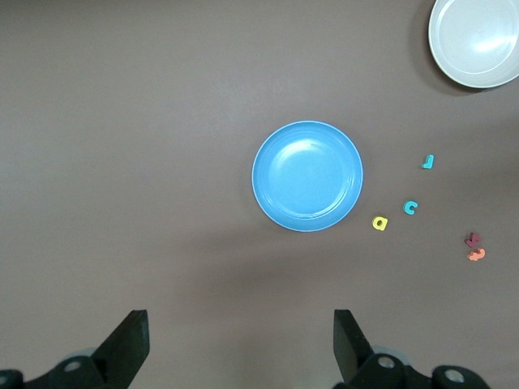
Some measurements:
Input: is the blue plate at (x=308, y=176) too wide for a gripper opening of 40 centimeters? Yes or no?
Output: No.
Input: The beige plate at (x=475, y=40) doesn't move. Which direction in the frame, up or down, does the blue plate at (x=308, y=176) have to travel to reach it?
Output: Up.
Input: Which horizontal direction does the blue plate at (x=308, y=176) take toward the beige plate at (x=475, y=40) in this image, right or left?
Output: Right.
